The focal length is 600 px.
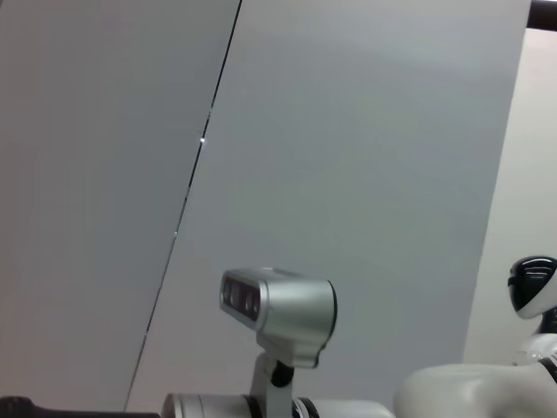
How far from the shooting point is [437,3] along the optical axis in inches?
33.04

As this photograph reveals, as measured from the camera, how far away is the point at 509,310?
255.9 centimetres

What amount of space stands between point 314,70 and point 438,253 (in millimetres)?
308

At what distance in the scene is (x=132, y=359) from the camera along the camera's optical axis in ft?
2.64

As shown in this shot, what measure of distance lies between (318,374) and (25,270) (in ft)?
1.25

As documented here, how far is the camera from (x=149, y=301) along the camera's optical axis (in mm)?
814

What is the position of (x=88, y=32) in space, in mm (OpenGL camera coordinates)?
(-182, 169, -582)

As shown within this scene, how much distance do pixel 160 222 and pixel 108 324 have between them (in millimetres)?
149

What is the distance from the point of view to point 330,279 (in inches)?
30.97

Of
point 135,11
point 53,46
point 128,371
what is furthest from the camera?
point 128,371

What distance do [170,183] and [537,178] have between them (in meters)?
2.31

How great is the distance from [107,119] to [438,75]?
44.3 cm

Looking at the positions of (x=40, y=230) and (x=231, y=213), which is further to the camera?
(x=231, y=213)

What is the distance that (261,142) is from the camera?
33.25 inches

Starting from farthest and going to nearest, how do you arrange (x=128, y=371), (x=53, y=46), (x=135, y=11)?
(x=128, y=371), (x=135, y=11), (x=53, y=46)

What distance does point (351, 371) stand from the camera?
2.479 feet

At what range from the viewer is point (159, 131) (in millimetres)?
751

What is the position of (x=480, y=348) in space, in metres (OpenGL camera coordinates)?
(0.834, -0.576, -2.499)

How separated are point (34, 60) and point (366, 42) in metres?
0.48

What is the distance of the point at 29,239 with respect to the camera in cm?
55.9

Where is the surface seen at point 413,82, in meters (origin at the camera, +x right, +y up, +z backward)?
(0.183, 0.172, -0.821)

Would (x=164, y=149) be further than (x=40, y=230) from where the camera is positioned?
Yes
